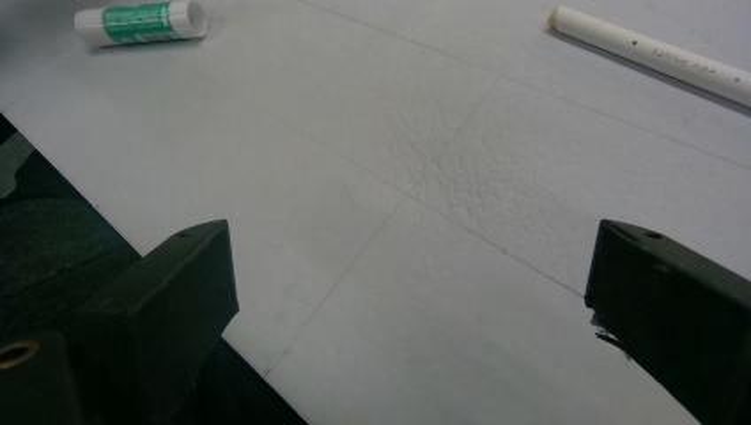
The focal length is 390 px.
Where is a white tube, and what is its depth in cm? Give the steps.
Pixel: (158, 22)
Opposite edges: (77, 28), (206, 17)
Span in the image = √((206 - 77)² + (28 - 17)²) = 129 px
True span ≈ 9.9 cm
Depth = focal length × true span / span in the image = 390 × 9.9 / 129 = 29.9 cm
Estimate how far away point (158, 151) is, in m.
0.244
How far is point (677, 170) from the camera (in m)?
0.178
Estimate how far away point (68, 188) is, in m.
0.253
